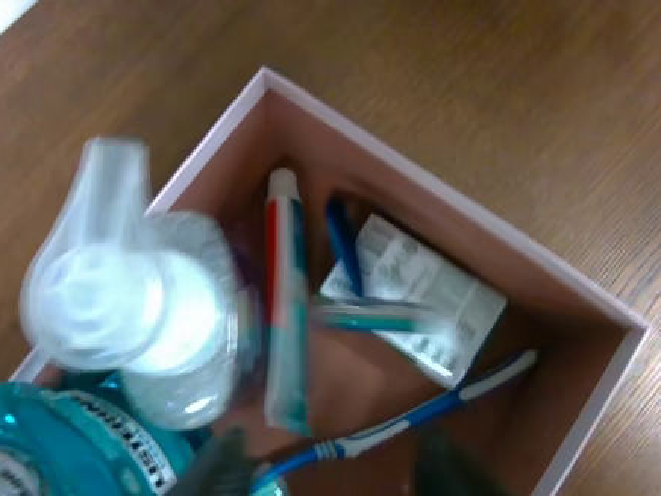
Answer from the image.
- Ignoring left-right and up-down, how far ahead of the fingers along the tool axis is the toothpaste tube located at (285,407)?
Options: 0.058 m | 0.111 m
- 0.111 m
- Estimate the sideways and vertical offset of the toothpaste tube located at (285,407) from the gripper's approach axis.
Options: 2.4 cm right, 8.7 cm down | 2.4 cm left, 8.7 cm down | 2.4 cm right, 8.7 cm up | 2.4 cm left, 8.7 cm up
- 2.4 cm left, 8.7 cm down
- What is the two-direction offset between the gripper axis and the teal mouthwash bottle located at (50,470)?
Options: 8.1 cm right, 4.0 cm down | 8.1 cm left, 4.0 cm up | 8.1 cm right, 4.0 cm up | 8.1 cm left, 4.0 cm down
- 8.1 cm left, 4.0 cm down
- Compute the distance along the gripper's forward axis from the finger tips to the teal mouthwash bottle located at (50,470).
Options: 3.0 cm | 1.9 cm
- 3.0 cm
